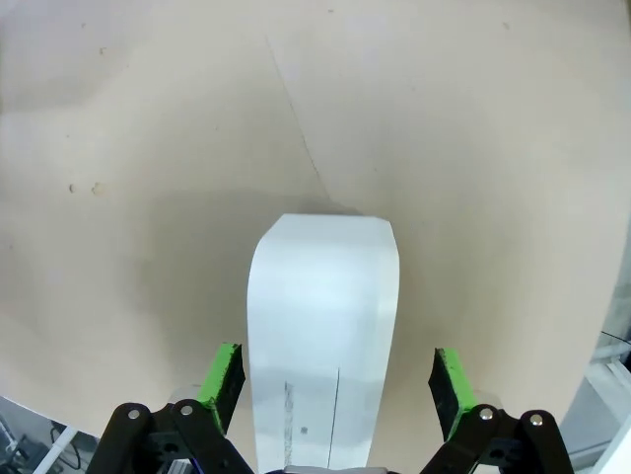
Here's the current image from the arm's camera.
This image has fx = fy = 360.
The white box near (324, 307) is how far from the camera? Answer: 11.0 cm.
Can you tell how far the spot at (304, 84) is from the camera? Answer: 15.4 cm.
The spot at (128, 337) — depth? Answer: 20.6 cm.
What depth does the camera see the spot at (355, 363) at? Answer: 11.5 cm.
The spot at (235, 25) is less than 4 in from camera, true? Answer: No.
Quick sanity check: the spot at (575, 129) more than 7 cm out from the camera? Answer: Yes.
